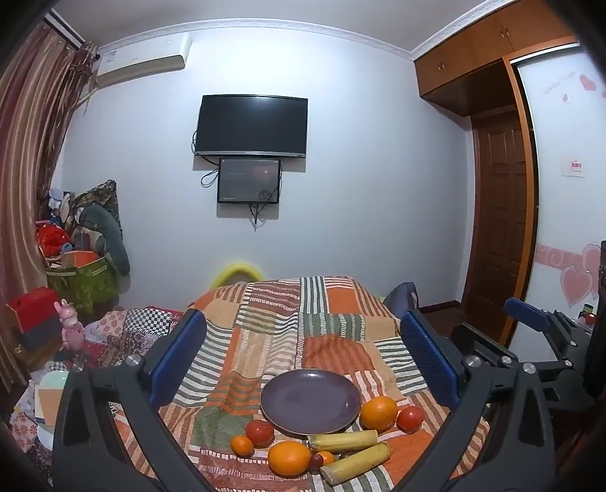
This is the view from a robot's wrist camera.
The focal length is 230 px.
From the viewpoint of this photo, point (283, 370) is 0.5 meters away.
The segment joining point (314, 271) and point (167, 284) has a length of 1.1 meters.
The distance between the camera and point (167, 284) comes out to 1.4 meters.
Between point (382, 152) and point (261, 133), the nearer to the camera turns out to be point (261, 133).
From the viewpoint of this photo, point (314, 271) is 1.6 meters away.
